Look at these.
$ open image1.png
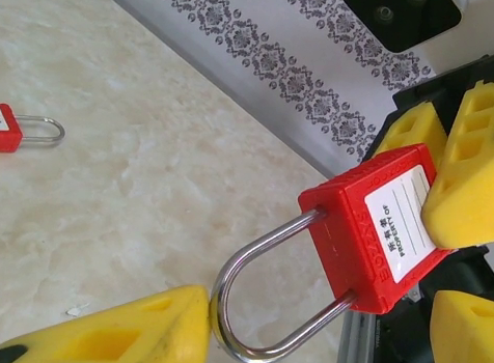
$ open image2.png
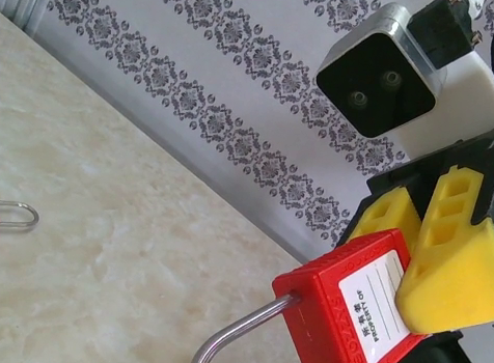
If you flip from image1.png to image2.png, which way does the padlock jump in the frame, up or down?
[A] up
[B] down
B
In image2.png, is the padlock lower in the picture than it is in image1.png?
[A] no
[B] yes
B
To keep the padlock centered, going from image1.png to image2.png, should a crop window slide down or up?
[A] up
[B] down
B
